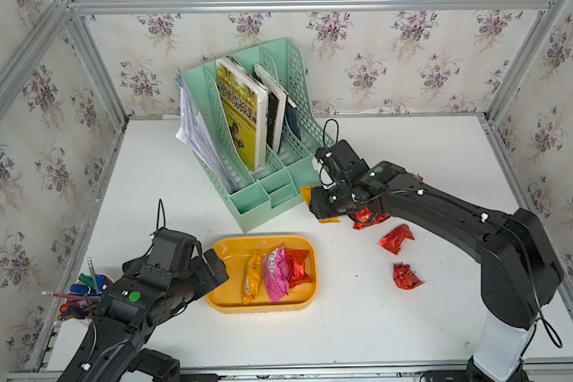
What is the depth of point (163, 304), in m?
0.551
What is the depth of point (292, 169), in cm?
99.4
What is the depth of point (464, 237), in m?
0.517
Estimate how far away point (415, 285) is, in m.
0.854
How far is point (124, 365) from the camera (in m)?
0.503
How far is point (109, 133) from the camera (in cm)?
121.9
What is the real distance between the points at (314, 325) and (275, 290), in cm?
11.0
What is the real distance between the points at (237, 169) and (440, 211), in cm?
65.3
